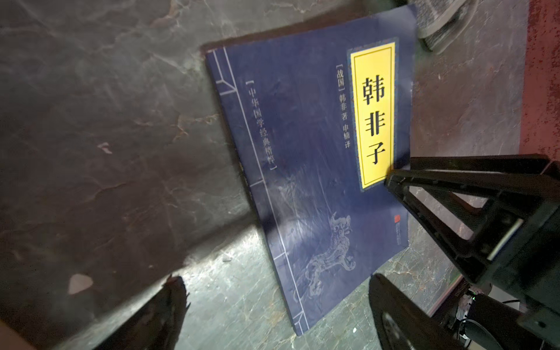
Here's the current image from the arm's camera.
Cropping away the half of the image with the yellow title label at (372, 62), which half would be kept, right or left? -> left
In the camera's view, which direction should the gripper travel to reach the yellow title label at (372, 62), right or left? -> right
